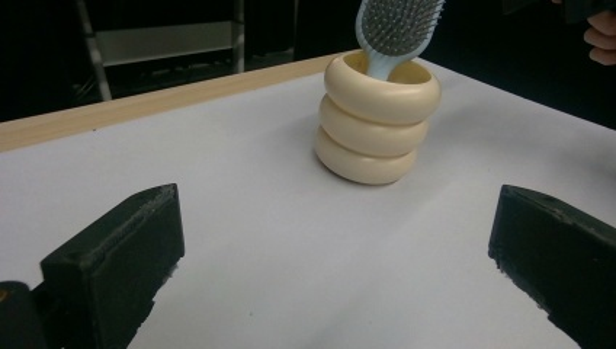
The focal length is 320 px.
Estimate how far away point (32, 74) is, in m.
1.129
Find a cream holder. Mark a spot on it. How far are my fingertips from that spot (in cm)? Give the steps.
Where the fingertips would meet: pixel (334, 195), depth ≈ 11.4 cm
Cream holder: pixel (375, 112), depth ≈ 25.0 cm
Ahead = object depth - fingertip depth = 25.0 - 11.4 = 13.6 cm
Right of the fingertips ≈ 4.4 cm
Down from the fingertips ≈ -5.6 cm
Total distance = √(ahead² + right² + down²) = √(13.6² + 4.4² + (-5.6)²) = 15.4 cm
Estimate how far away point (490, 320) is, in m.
0.211
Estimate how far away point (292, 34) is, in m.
2.457
